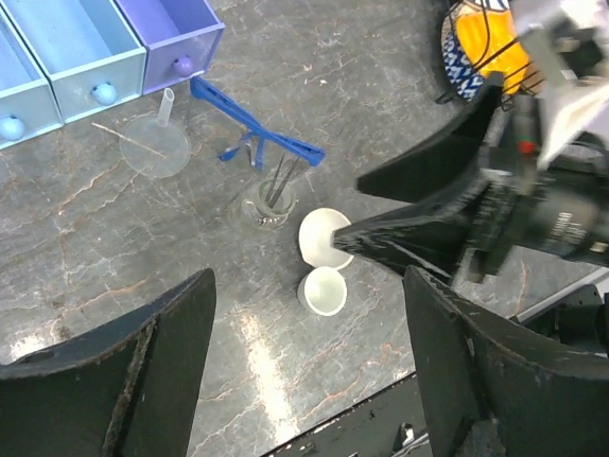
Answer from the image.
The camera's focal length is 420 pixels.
Which of these two is further from the camera: point column 549, row 218, the blue three-drawer box @ column 65, row 44? That's the blue three-drawer box @ column 65, row 44.
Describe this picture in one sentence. A grey marbled tabletop holds blue and purple drawers, a clear funnel-like item, a blue plastic object, a glass container with thin sticks in it and white dishware, with black gripper parts at the bottom and right.
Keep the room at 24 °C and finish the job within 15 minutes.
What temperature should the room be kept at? 24 °C
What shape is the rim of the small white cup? Round
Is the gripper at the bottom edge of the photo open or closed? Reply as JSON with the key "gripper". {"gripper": "open"}
How do point column 593, row 154 and point column 48, row 93 compare, which is closer to the camera? Should be point column 593, row 154.
